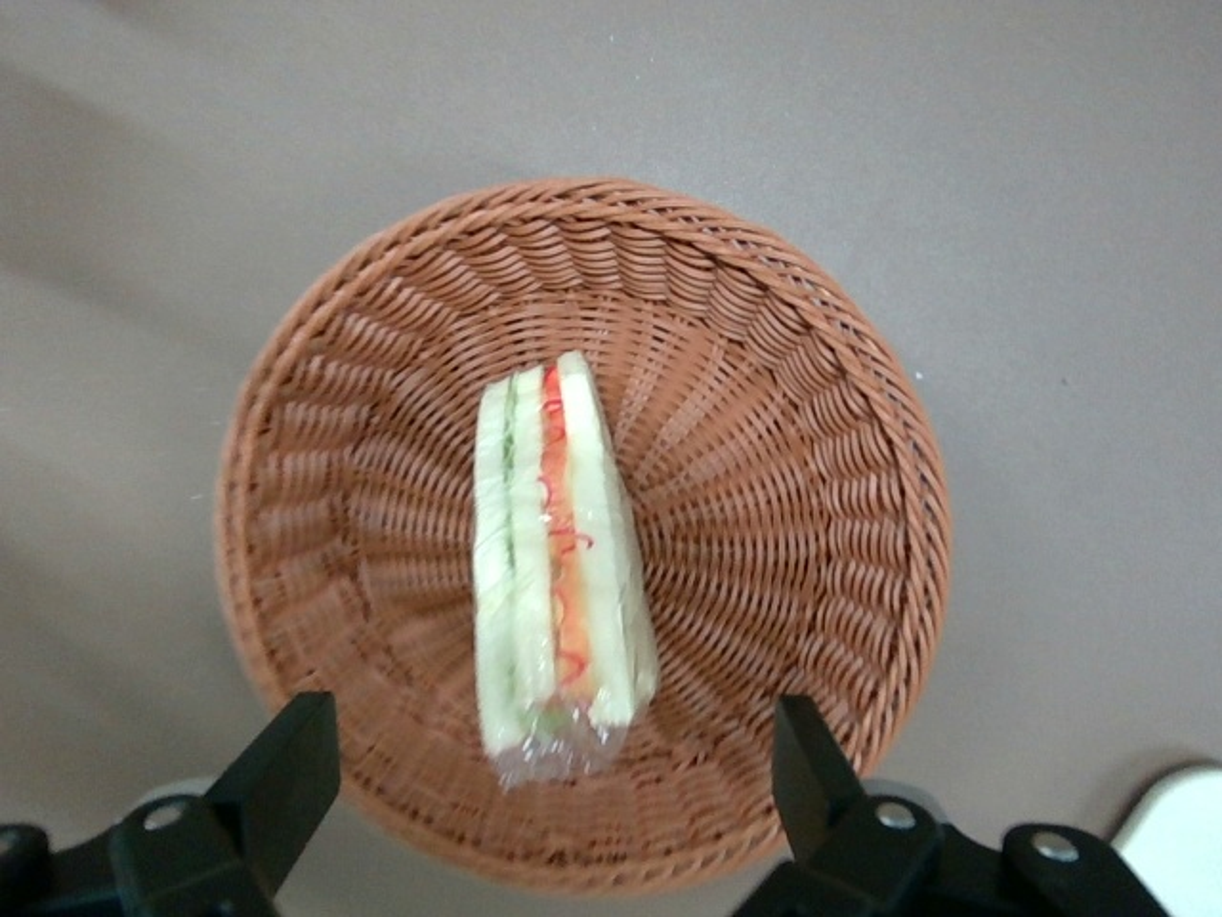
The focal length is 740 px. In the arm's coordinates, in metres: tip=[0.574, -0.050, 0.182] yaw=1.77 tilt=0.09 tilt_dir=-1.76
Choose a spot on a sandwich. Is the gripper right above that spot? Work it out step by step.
Sandwich: at (554, 574)
Going straight down, the gripper lands at: (595, 603)
Gap right in the image ≈ -0.014 m
Gap up in the image ≈ 0.008 m
Image right, in the arm's axes = (cos(yaw), sin(yaw)) = (cos(1.77), sin(1.77)) = (-0.198, 0.980)
Image up, in the arm's axes = (-sin(yaw), cos(yaw)) = (-0.980, -0.198)
Move = gap right × image right + gap up × image up = -0.014 × (-0.198, 0.980) + 0.008 × (-0.980, -0.198) = (-0.005, -0.015) m
Target = tip + move = (0.574, -0.050) + (-0.005, -0.015) = (0.569, -0.065) m
Length of the move = √((-0.005)² + (-0.015)²) = 0.016 m
Lined up (within 0.02 m)? 0.016 < 0.02, so yes
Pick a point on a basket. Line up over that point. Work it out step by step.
Basket: at (800, 383)
Going straight down, the gripper lands at: (595, 603)
Gap right in the image ≈ 0.078 m
Gap up in the image ≈ 0.067 m
Image right, in the arm's axes = (cos(yaw), sin(yaw)) = (cos(1.77), sin(1.77)) = (-0.198, 0.980)
Image up, in the arm's axes = (-sin(yaw), cos(yaw)) = (-0.980, -0.198)
Move = gap right × image right + gap up × image up = 0.078 × (-0.198, 0.980) + 0.067 × (-0.980, -0.198) = (-0.081, 0.063) m
Target = tip + move = (0.574, -0.050) + (-0.081, 0.063) = (0.493, 0.013) m
Length of the move = √((-0.081)² + 0.063²) = 0.103 m
Lined up already (within 0.02 m)? 0.103 ≥ 0.02, so no
